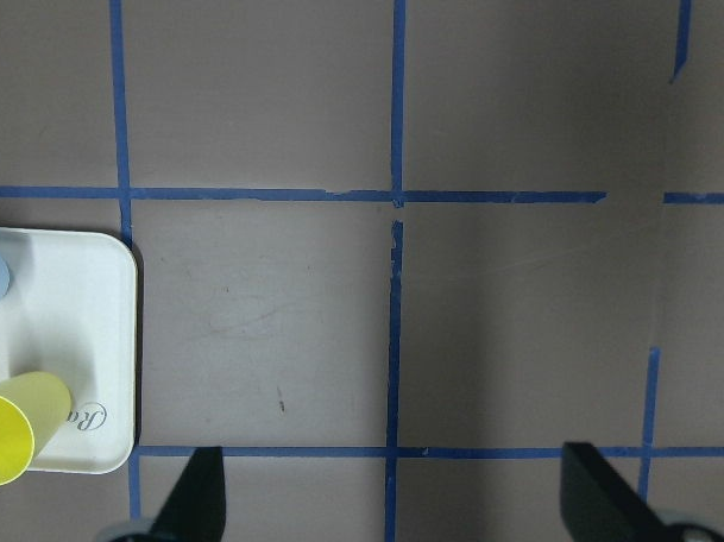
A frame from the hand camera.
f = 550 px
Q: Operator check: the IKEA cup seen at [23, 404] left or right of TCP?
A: left
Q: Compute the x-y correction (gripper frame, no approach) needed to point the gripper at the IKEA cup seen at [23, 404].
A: left by 0.266 m and down by 0.085 m
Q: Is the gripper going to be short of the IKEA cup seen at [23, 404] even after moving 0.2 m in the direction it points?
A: yes
